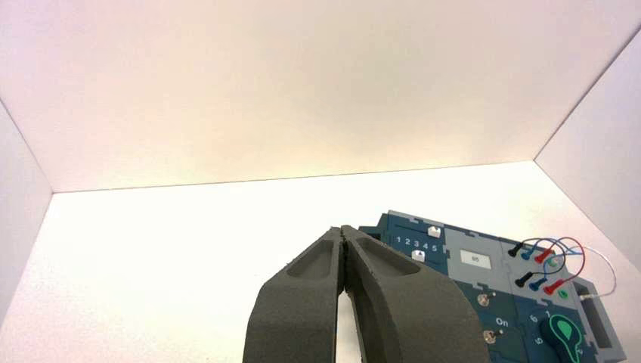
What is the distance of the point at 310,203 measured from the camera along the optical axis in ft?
2.199

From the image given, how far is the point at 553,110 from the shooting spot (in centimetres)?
75.2

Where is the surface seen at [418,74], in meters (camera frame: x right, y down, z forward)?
(0.179, -0.197, 0.593)

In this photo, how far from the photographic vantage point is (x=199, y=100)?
0.531m

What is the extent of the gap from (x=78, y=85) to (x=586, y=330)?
814 mm

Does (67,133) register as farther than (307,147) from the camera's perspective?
No

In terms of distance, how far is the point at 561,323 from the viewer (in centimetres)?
45.2

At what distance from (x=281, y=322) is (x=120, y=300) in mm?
529

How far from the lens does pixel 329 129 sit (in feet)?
2.105

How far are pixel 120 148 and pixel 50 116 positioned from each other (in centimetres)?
10.5

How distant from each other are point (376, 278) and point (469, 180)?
791mm

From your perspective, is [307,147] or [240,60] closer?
[240,60]

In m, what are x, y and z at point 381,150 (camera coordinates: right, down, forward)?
(0.135, -0.072, 0.717)

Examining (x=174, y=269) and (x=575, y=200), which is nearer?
(x=174, y=269)

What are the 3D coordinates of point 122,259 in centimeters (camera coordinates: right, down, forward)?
(-32.1, 12.6, 53.0)

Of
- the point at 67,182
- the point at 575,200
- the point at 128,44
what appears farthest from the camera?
the point at 575,200

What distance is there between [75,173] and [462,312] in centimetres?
69.3

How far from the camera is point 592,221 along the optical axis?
74.8cm

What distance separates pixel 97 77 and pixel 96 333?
0.362m

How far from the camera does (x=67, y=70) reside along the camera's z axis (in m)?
0.451

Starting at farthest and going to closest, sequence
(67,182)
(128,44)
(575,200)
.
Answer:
1. (575,200)
2. (67,182)
3. (128,44)

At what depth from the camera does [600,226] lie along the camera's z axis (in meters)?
0.732

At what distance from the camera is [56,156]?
54.5cm
